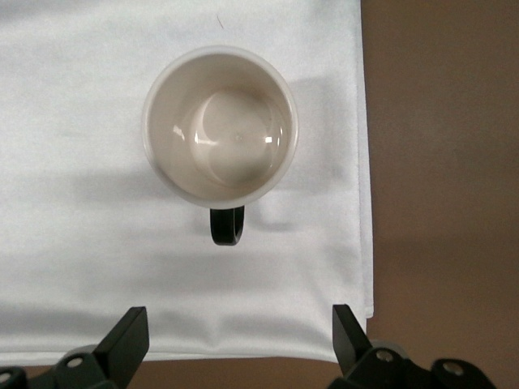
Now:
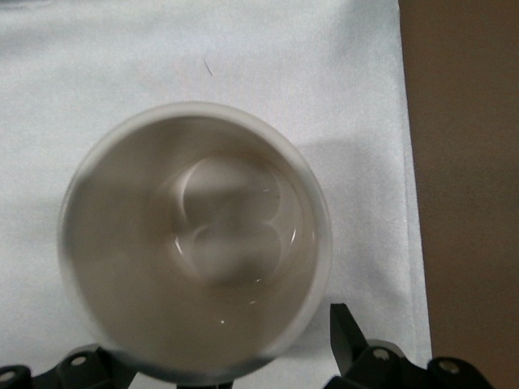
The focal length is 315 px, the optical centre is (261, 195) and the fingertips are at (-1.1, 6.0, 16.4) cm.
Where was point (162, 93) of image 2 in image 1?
[186, 41]
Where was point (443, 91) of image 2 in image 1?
[388, 41]
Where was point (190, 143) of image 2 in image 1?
[210, 78]
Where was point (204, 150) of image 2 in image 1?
[219, 84]
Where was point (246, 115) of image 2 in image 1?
[255, 55]
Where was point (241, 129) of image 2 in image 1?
[251, 65]
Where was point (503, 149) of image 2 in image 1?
[430, 85]
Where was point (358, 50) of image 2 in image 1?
[328, 10]
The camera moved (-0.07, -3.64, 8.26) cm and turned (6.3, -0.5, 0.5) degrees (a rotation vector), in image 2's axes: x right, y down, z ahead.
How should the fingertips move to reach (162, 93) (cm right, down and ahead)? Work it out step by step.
Match in image 1: (186, 41)
Lens distortion: small
With the camera's turn undone = (186, 41) rotated by (-6.3, 0.5, -0.5) degrees = (191, 83)
Parallax in x = 191 - 162 = 29 px
Pixels from centre = 191 - 261 = -70 px
Depth = (focal length * move right - pixels from centre * move ahead) / parallax = (315 * (-0.07) - (-70) * 8.26) / 29 = (-22.05 - (-578.2)) / 29 = 556.15 / 29 = 19.2 cm
Right of the camera = (x - centre x) * depth / focal length = (162 - 261) * 19.2 / 315 = -6.0 cm
Down from the camera = (y - centre y) * depth / focal length = (93 - 195) * 19.2 / 315 = -6.2 cm
Offset = (right, down, depth) - fingertips = (-6.0, -6.2, 19.2) - (-1.1, 6.0, 16.4) = (-4.9, -12.2, 2.8) cm
Between the fingers? no
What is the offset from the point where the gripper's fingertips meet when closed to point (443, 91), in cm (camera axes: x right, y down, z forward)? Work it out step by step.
Match in image 1: (388, 41)
Lens distortion: small
With the camera's turn undone = (388, 41) rotated by (-6.3, 0.5, -0.5) degrees = (384, 80)
Parallax in x = 384 - 443 = -59 px
Pixels from centre = 384 - 261 = 123 px
Depth = (focal length * move right - pixels from centre * move ahead) / parallax = (315 * (-0.07) - 123 * 8.26) / (-59) = (-22.05 - 1015.98) / (-59) = -1038.03 / (-59) = 17.6 cm
Right of the camera ~ 10.3 cm
Down from the camera ~ -5.9 cm
Offset = (right, down, depth) - fingertips = (10.3, -5.9, 17.6) - (-1.1, 6.0, 16.4) = (11.4, -11.9, 1.2) cm
Between the fingers? no
